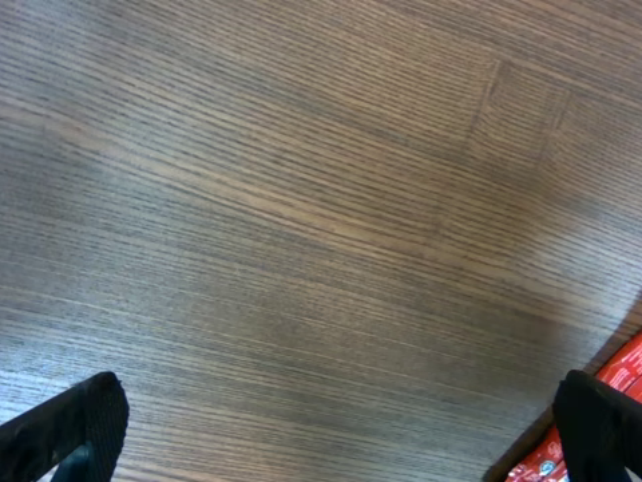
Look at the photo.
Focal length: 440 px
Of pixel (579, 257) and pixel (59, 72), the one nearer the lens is pixel (59, 72).
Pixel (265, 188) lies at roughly 18.5 cm from the camera.
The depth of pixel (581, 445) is 8.3 cm.
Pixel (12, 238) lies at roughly 17.8 cm from the camera.
